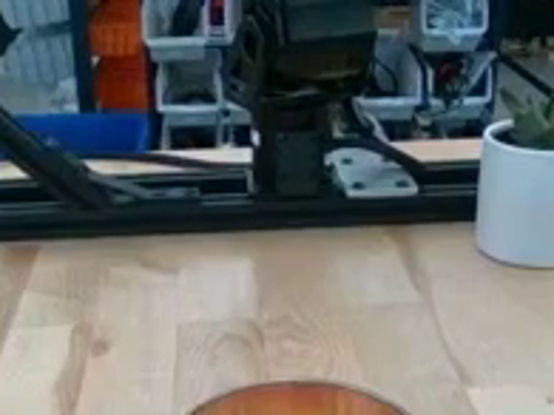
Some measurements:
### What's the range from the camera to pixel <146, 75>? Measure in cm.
The distance from the camera to pixel <146, 75> is 248.8cm.

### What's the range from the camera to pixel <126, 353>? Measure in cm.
The distance from the camera to pixel <126, 353> is 47.1cm.

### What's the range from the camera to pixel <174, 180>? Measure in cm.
The distance from the camera to pixel <174, 180> is 66.0cm.

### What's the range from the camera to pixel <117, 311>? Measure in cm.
The distance from the camera to pixel <117, 311> is 51.6cm.

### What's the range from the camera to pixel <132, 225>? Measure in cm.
The distance from the camera to pixel <132, 225> is 61.8cm.

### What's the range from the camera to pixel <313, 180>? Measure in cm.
The distance from the camera to pixel <313, 180> is 63.1cm.

